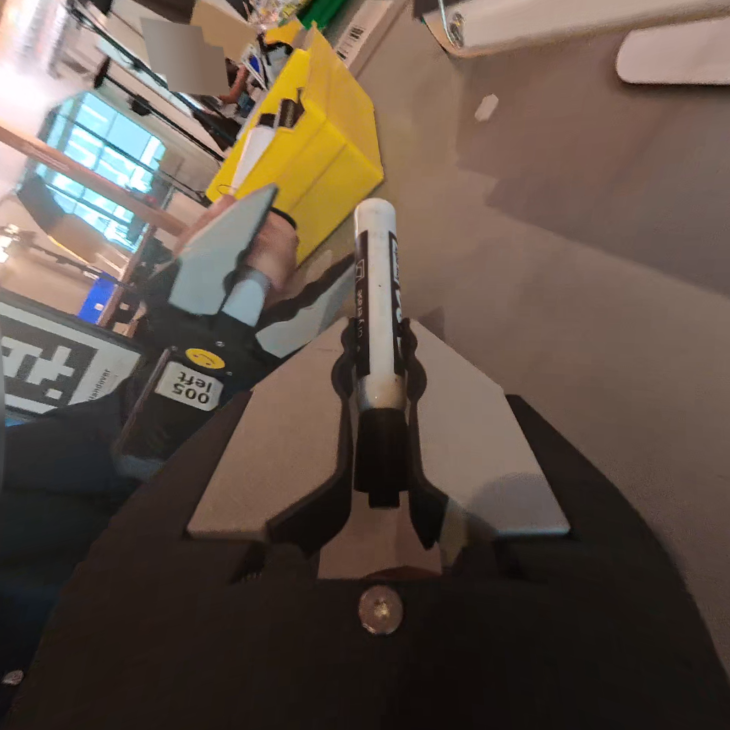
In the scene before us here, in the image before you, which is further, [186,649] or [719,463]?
[719,463]

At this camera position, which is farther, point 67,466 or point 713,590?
point 67,466

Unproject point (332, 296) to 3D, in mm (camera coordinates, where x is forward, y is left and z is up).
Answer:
(184, 16, 35)

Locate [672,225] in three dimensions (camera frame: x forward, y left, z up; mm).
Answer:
(146, -127, 58)

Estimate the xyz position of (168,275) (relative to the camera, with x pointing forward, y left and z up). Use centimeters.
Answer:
(19.2, 10.0, 4.6)

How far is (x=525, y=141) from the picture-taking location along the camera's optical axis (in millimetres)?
230

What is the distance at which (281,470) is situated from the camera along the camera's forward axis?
7.5 cm

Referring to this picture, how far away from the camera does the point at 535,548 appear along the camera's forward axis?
0.200 feet

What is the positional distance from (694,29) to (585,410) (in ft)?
0.628

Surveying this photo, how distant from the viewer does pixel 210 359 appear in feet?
0.836

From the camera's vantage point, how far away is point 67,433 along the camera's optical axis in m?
0.403

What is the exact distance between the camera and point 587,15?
0.318 feet

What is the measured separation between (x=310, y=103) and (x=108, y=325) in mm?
2344

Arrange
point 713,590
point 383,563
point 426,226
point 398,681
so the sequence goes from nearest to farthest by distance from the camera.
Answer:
1. point 398,681
2. point 713,590
3. point 383,563
4. point 426,226

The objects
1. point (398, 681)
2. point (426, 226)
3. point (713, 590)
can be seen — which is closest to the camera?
point (398, 681)

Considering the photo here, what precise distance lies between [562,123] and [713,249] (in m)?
0.129

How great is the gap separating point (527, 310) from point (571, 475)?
128mm

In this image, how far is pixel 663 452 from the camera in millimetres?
122

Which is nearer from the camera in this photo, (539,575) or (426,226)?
(539,575)

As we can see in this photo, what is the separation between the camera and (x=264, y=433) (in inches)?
3.29

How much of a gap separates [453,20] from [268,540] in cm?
19.6

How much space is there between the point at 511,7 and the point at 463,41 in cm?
3.3

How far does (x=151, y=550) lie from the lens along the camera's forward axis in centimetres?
6.2
